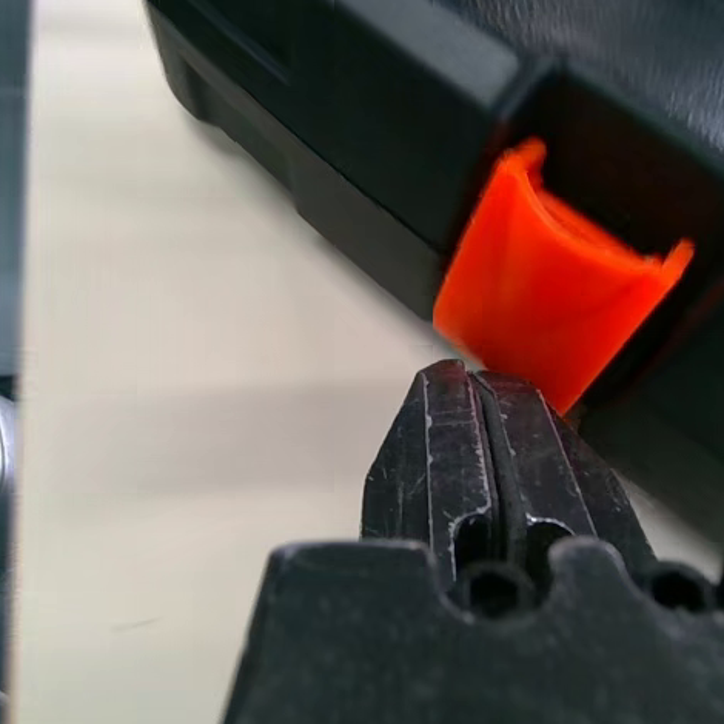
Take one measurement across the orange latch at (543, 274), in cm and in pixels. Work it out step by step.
Physical size ≈ 2.7 cm
Endpoints: (466, 222), (634, 335)
Size in pixels = sqrt((634 - 466)^2 + (335 - 222)^2) = 202 px
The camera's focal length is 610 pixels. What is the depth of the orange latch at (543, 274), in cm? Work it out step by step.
Distance from the camera = focal length * physical size / size in pixels = 610 * 2.7 / 202 = 8.2 cm
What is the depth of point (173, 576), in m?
0.100
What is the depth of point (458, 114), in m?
0.081
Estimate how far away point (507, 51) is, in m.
0.079
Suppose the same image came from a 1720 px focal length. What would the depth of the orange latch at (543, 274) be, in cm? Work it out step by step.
Distance from the camera = focal length * physical size / size in pixels = 1720 * 2.7 / 202 = 23.0 cm
